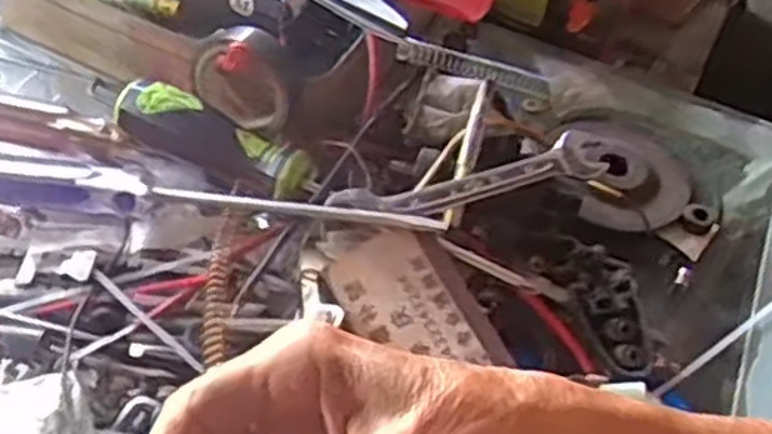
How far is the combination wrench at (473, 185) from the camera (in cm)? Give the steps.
Edge pixels: (330, 205), (586, 148)
True span across the line of sight ~ 13.0 cm
Apparent span = sqrt((586 - 330)**2 + (205 - 148)**2) = 262 px
Focal length ~ 900 px
Depth = focal length * true span / apparent span = 900 * 13.0 / 262 = 44.7 cm
